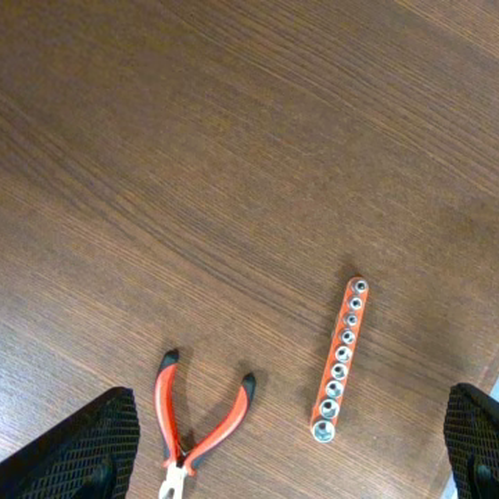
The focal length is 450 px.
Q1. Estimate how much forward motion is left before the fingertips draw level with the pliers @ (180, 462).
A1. The pliers @ (180, 462) is 15.3 centimetres ahead.

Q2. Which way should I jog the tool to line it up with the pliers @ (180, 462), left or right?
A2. left

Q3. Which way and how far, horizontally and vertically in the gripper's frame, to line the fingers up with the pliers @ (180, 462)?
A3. Move the gripper 8.2 centimetres left and 20.8 centimetres down.

